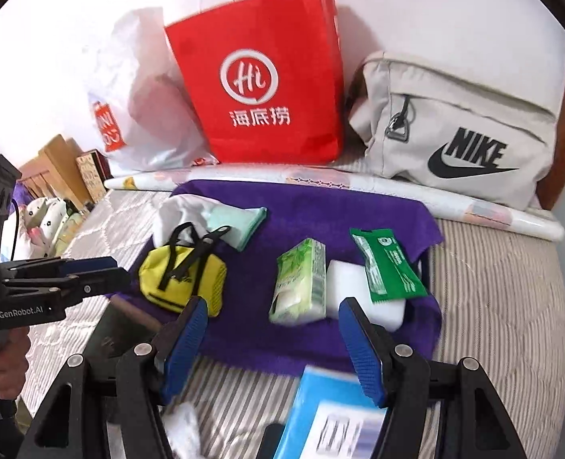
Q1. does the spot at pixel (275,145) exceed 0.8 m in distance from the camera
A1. no

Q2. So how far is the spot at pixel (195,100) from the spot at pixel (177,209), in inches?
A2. 7.5 in

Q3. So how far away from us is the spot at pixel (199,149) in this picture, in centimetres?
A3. 42.5 cm

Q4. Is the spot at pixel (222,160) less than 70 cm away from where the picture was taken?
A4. yes

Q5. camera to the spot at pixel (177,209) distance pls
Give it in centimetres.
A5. 28.6 cm

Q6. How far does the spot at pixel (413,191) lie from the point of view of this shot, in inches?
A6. 10.9 in

